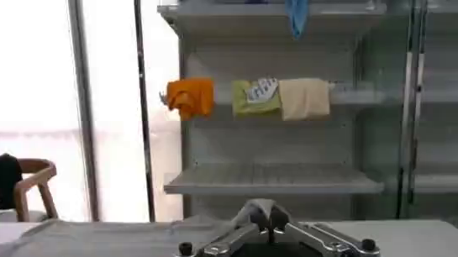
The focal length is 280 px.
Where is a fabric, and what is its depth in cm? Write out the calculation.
Position in the image: (303, 91)
Endpoints: (281, 100), (329, 97)
Size in pixels = sqrt((329 - 281)^2 + (100 - 97)^2) = 48 px
Actual size ≈ 18.8 cm
Depth = focal length * actual size / size in pixels = 280 * 18.8 / 48 = 109.7 cm
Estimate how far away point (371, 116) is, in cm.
131.1
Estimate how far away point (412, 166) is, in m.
1.021
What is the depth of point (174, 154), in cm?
173.2
